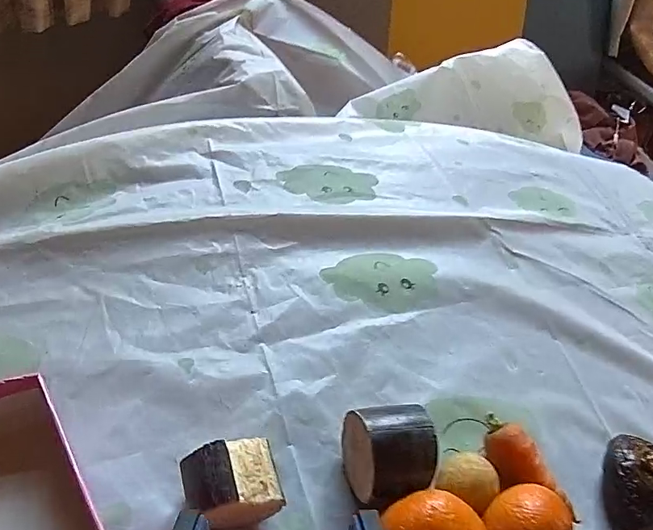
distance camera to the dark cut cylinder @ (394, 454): 16 centimeters
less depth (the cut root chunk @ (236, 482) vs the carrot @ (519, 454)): The cut root chunk
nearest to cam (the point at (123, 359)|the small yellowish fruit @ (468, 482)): The small yellowish fruit @ (468, 482)
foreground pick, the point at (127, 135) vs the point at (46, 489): The point at (46, 489)
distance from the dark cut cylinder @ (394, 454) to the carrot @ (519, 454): 6 centimeters
